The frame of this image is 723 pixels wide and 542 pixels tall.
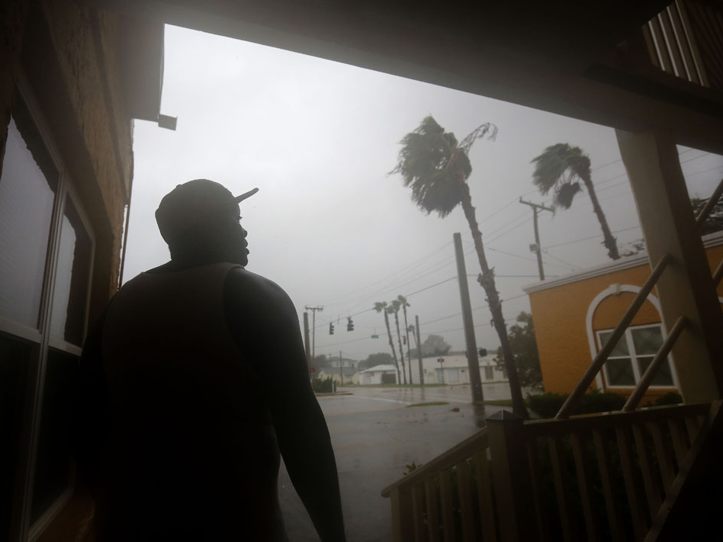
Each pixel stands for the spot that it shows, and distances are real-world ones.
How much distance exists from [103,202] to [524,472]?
2.56 m

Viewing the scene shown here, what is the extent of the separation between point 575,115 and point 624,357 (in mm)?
9237

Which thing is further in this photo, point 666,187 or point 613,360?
point 613,360

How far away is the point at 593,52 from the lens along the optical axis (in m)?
2.10

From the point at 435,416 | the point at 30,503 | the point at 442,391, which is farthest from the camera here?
the point at 442,391

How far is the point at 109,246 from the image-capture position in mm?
2277

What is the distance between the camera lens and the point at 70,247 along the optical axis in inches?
70.9

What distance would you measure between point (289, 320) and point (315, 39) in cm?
155

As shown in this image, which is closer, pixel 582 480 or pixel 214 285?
pixel 214 285

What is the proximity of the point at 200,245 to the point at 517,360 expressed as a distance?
23.4m

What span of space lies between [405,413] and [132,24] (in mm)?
16196

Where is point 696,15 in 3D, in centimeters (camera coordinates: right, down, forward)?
(258, -197, 300)

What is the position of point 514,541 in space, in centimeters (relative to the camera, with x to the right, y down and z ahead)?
(73, 130, 183)

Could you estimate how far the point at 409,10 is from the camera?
5.60 feet

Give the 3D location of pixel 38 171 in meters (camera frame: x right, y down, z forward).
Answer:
(-1.16, -0.36, 1.29)

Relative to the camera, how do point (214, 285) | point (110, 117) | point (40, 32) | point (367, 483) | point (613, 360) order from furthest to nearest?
point (613, 360) > point (367, 483) > point (110, 117) > point (40, 32) > point (214, 285)

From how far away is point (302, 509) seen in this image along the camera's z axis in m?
6.12

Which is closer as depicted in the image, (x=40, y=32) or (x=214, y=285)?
(x=214, y=285)

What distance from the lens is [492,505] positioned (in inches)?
85.3

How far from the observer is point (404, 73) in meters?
2.09

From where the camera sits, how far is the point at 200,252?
0.92 meters

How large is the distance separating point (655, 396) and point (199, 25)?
36.6 ft

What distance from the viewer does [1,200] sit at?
1000 mm
